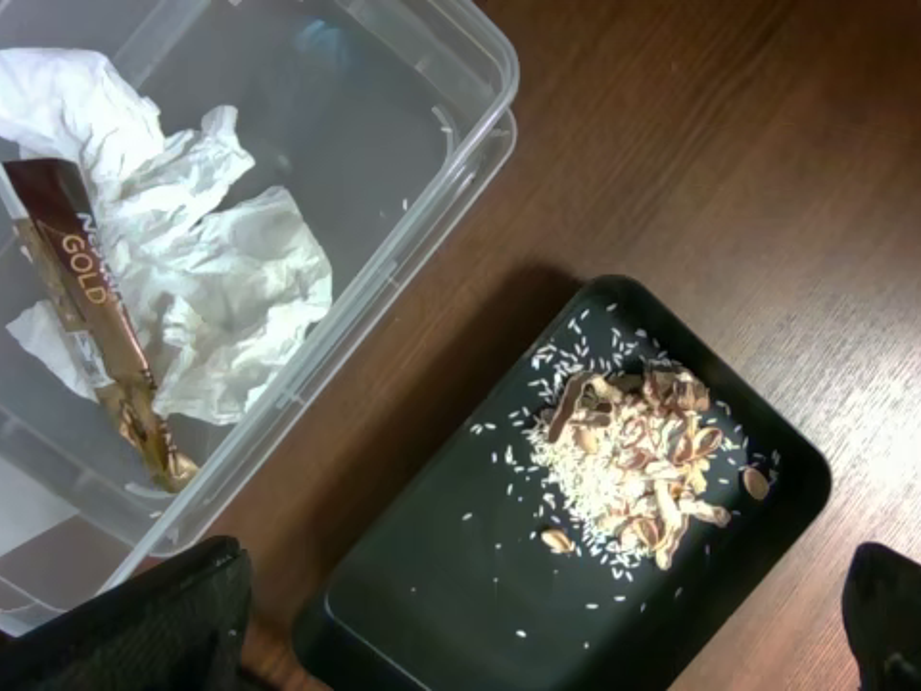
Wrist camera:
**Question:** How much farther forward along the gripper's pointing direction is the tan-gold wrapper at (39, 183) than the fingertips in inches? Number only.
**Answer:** 8.2

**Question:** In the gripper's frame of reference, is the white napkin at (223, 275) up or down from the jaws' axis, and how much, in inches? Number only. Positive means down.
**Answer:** 1.2

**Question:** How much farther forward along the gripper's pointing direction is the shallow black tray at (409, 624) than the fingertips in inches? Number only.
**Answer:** 7.6

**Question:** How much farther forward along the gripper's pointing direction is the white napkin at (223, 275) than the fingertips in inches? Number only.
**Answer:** 9.3

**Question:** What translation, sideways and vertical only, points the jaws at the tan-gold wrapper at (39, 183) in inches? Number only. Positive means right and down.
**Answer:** -8.9, -0.9

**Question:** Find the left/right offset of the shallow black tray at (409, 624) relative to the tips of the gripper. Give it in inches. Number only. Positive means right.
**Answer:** -3.2

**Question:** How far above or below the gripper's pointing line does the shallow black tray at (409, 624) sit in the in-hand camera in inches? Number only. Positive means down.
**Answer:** 9.2

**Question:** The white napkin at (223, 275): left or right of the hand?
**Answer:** left

